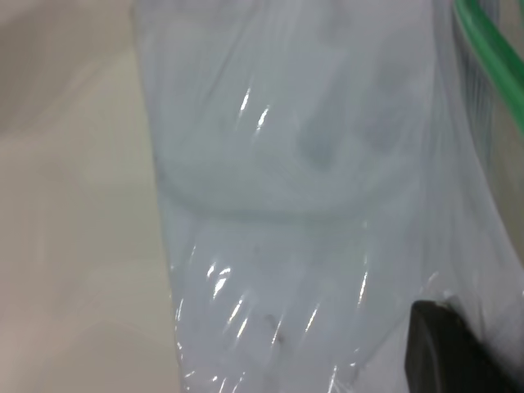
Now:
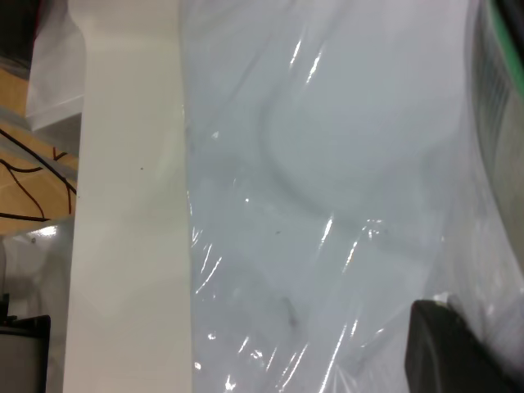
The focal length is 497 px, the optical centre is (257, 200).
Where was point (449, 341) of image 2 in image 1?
on the gripper
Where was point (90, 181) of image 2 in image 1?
out of view
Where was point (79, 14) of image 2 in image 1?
out of view
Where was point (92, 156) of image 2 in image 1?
out of view
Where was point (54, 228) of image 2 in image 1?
out of view
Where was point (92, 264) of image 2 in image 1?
out of view
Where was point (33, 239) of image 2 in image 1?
out of view
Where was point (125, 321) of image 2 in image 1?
out of view
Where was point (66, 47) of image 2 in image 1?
out of view
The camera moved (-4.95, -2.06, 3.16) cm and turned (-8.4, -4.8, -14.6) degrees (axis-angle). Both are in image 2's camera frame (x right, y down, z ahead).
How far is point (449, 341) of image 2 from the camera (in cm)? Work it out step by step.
Same point in image 1: it moves with the camera, so can't triangulate
Estimated depth: about 10.3 cm
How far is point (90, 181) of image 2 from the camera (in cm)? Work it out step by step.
Same point in image 1: out of view, so can't triangulate
Estimated depth: about 32.9 cm
